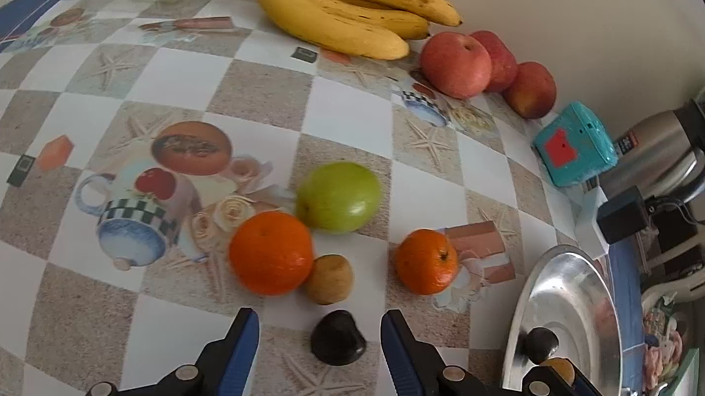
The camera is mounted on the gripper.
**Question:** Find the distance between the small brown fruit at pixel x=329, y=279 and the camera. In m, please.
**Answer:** 0.142 m.

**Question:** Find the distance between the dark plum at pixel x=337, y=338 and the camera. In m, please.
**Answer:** 0.134 m.

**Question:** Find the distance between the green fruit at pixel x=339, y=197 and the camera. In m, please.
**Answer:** 0.147 m.

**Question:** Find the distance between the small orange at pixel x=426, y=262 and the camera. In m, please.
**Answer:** 0.152 m.

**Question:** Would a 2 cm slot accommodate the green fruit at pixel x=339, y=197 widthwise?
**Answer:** no

